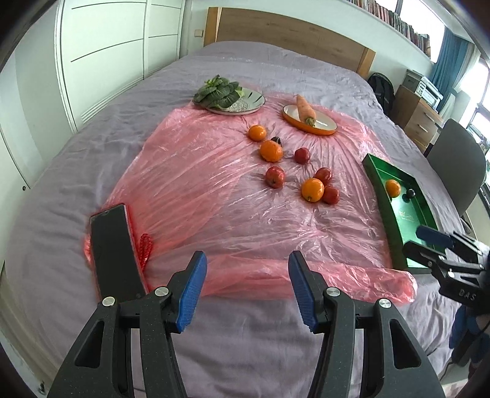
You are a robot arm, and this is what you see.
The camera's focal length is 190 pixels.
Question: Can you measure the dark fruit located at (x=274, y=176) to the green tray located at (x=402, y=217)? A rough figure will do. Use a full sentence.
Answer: The dark fruit located at (x=274, y=176) and the green tray located at (x=402, y=217) sit about 320 millimeters from each other.

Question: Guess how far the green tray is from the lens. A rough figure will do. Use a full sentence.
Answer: Measured from the camera, the green tray is 320 millimeters away.

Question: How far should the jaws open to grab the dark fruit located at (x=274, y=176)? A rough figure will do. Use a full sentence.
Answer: Measured across, the dark fruit located at (x=274, y=176) comes to 33 millimeters.

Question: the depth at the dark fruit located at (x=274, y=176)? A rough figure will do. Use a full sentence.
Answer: In this image, the depth of the dark fruit located at (x=274, y=176) is roughly 297 millimeters.

